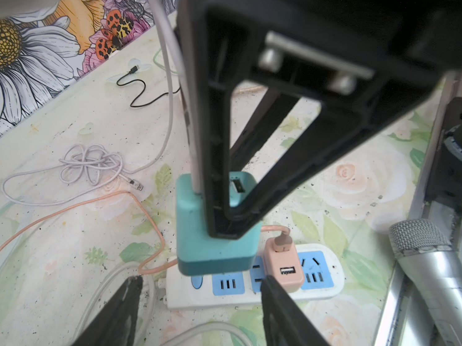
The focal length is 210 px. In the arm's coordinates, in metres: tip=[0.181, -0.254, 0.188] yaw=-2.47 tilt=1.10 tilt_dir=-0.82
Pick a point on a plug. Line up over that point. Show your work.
Plug: pixel (283, 265)
Spot straight below the gripper: (223, 316)
Error right in the picture ≈ 0.060 m
Error up in the picture ≈ 0.030 m
Picture right, in the arm's axes = (cos(yaw), sin(yaw)) = (cos(-2.47), sin(-2.47)) = (-0.783, -0.622)
Picture up, in the arm's axes = (-sin(yaw), cos(yaw)) = (0.622, -0.783)
Move = error right × picture right + error up × picture up = 0.060 × (-0.783, -0.622) + 0.030 × (0.622, -0.783) = (-0.028, -0.061) m
Goal = tip + move = (0.181, -0.254) + (-0.028, -0.061) = (0.153, -0.315) m
Length of the move = √((-0.028)² + (-0.061)²) = 0.067 m
Lined up before moving (within 0.02 m)? 0.067 ≥ 0.02, so no
